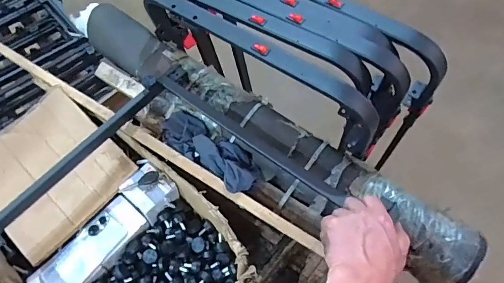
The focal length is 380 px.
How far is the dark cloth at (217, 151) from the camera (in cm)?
71.5
